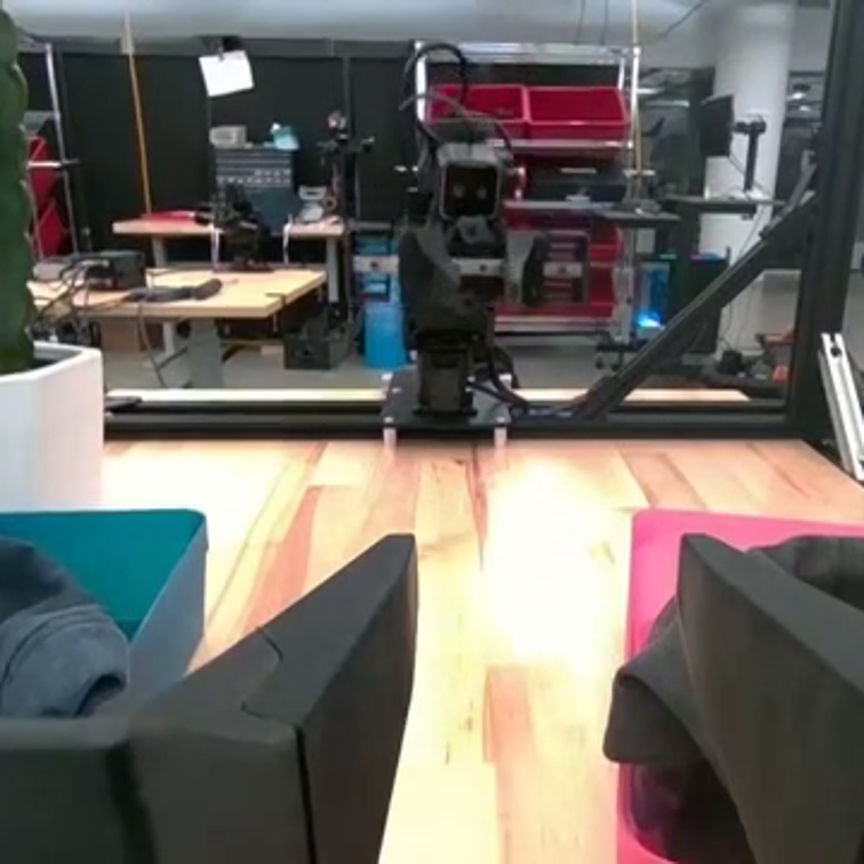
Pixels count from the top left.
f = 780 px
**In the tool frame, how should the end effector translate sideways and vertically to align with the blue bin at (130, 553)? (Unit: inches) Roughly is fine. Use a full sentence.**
The in-plane displacement from the gripper axis to the blue bin at (130, 553) amounts to 8 in left and 6 in down.

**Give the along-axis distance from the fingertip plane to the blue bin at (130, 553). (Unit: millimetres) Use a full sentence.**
For the fingertips to be even with the blue bin at (130, 553), the arm must advance 298 mm.

